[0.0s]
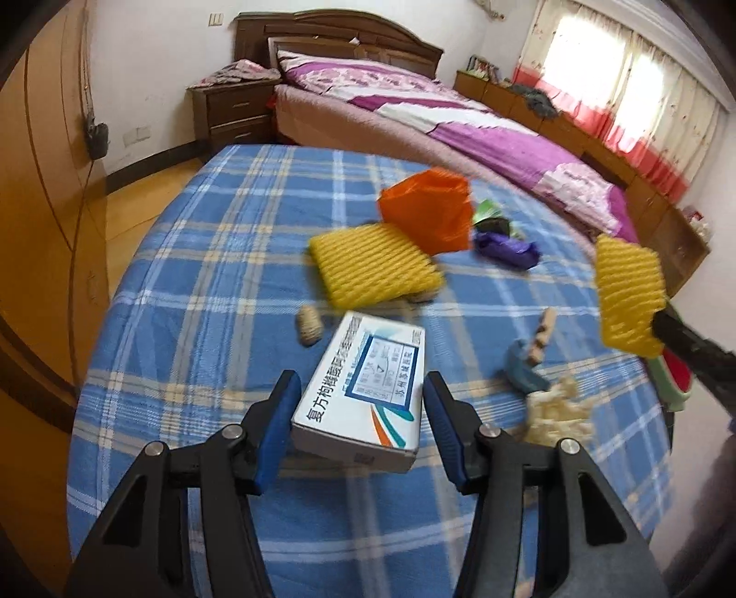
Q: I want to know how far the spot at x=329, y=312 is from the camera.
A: Around 7.6 in
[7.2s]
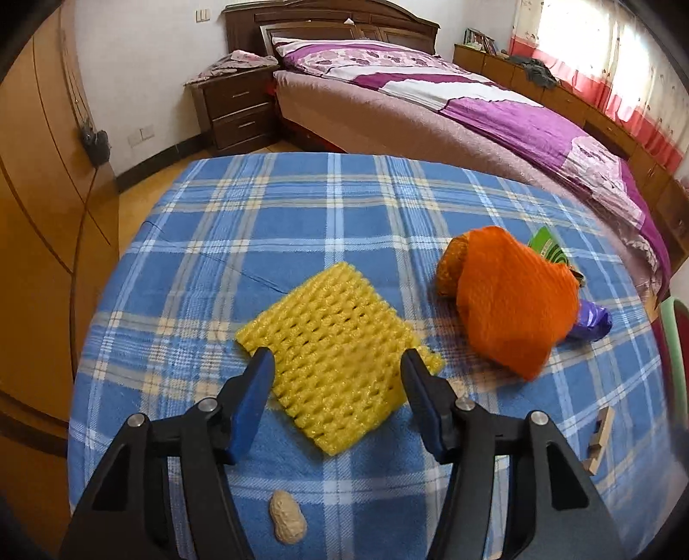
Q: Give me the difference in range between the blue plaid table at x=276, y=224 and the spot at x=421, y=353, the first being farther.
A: Around 2.3 in
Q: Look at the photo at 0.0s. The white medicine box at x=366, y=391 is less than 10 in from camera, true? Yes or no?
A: Yes
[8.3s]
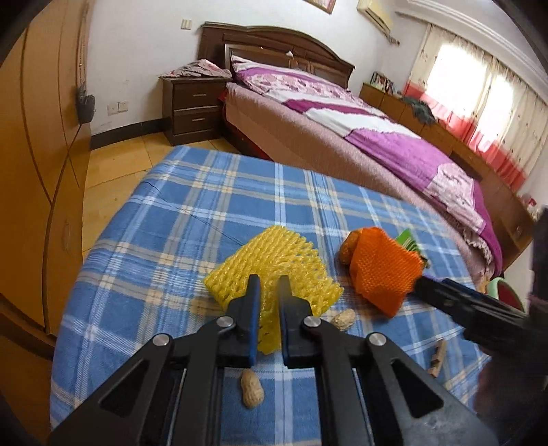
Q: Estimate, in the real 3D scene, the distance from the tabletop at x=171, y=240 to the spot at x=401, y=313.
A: Around 10.0 in
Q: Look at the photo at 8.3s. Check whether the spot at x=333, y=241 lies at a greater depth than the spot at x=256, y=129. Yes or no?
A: No
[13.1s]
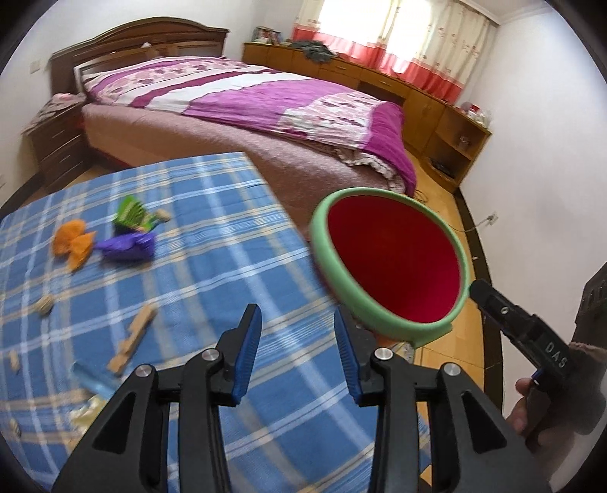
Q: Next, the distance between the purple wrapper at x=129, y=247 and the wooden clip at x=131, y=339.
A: Around 3.9 in
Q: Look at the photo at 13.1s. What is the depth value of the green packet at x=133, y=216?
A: Around 9.4 in
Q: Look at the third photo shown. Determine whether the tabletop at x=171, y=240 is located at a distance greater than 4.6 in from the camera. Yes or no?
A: Yes
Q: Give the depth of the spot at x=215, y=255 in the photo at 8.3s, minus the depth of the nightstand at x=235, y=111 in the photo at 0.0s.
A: -37.5 in
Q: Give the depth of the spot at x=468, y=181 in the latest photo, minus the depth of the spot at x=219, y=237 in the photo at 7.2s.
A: 61.2 in
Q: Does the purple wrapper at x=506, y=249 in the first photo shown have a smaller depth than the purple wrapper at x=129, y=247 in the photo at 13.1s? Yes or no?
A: No
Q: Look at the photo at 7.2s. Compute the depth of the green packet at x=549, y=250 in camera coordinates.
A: Around 7.0 in
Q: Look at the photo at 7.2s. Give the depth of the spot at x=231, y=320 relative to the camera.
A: Around 5.7 in
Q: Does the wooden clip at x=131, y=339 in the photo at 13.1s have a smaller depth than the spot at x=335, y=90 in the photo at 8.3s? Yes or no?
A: Yes
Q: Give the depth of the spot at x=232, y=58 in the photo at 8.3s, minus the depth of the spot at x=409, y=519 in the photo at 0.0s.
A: 45.2 in
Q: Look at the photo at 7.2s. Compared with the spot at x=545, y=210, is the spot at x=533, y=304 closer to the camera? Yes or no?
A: Yes
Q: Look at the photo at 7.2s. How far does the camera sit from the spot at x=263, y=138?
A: Around 53.0 in
